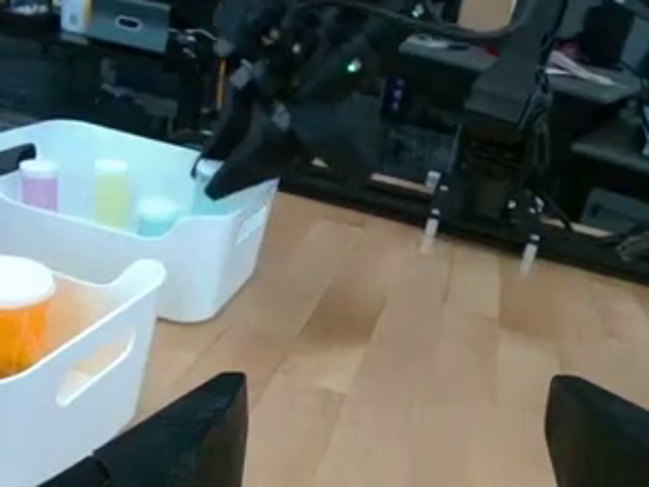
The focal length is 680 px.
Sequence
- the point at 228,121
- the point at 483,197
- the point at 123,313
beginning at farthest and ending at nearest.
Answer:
1. the point at 483,197
2. the point at 228,121
3. the point at 123,313

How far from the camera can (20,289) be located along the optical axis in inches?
12.77

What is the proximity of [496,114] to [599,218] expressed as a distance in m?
0.485

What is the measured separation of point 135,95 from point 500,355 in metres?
1.962

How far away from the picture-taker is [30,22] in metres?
2.119

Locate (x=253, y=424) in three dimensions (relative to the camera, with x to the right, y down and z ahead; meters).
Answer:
(-0.040, 0.102, 0.378)

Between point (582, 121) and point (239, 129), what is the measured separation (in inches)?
29.98

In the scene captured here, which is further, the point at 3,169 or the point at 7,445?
the point at 3,169

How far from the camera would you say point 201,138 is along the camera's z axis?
0.811m

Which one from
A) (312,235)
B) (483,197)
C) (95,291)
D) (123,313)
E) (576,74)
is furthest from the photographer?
(576,74)

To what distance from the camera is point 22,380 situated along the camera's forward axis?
0.834ft

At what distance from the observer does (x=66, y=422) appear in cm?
29.1

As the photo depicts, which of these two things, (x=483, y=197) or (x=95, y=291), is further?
(x=483, y=197)

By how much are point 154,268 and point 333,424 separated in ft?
0.455

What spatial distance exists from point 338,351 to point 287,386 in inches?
2.50

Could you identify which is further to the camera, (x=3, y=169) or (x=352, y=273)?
(x=352, y=273)

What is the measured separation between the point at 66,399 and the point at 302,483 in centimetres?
12.2

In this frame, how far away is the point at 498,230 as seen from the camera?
0.725m

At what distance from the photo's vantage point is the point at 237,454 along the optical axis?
98mm

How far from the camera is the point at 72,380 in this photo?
0.335m

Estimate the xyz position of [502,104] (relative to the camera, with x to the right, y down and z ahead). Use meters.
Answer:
(0.174, -0.135, 0.676)

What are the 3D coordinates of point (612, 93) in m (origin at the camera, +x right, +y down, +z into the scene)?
(0.473, -0.244, 1.131)

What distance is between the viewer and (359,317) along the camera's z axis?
522 mm
